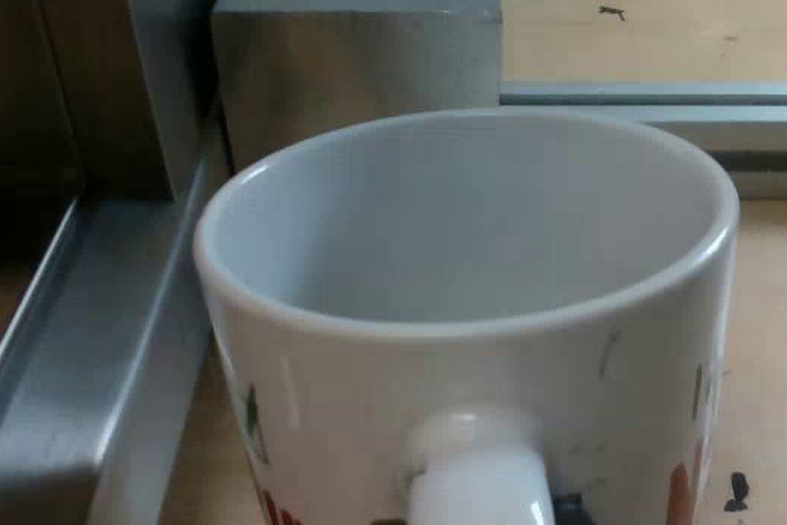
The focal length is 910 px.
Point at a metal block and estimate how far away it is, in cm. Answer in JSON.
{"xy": [359, 57], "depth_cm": 24.8}
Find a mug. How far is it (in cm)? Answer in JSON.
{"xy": [463, 297], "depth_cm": 19.1}
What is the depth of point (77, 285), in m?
0.195
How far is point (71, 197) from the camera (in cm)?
21.6
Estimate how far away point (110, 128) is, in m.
0.212
